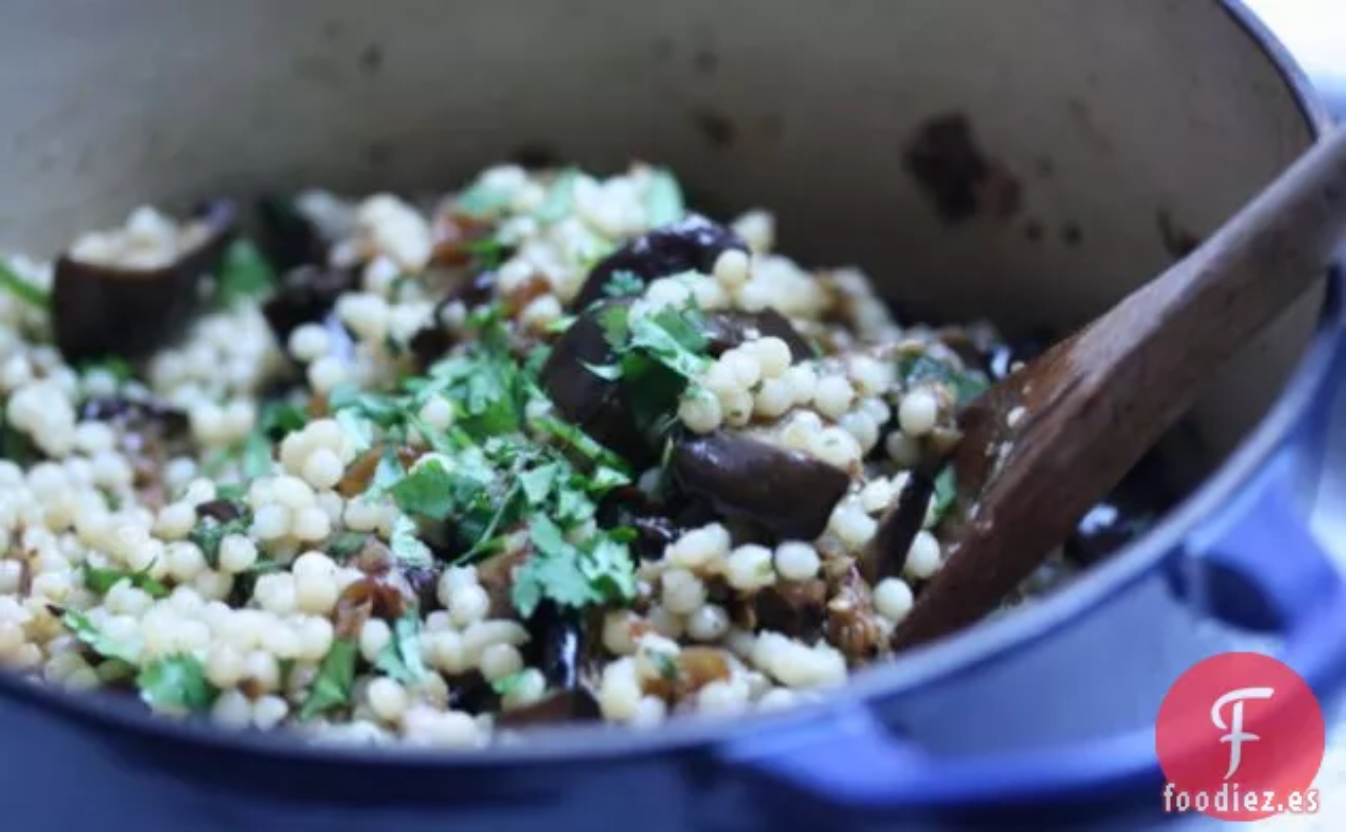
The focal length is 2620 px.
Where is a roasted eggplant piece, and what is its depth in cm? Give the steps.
Pixel: (136, 291)
Endpoints: (56, 339), (235, 229)
Size in the image = sqrt((235 - 56)^2 + (339 - 229)^2) = 210 px
Real size ≈ 4.2 cm
Depth = focal length * real size / size in the image = 2620 * 4.2 / 210 = 52.4 cm
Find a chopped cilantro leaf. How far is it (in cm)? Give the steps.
Pixel: (572, 570)
Endpoints: (519, 570), (633, 570)
Size in the image = 633 - 519 = 114 px
Real size ≈ 1.8 cm
Depth = focal length * real size / size in the image = 2620 * 1.8 / 114 = 41.4 cm
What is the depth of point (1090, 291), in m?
0.510
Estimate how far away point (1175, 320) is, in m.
0.395
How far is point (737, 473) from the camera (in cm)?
41.2
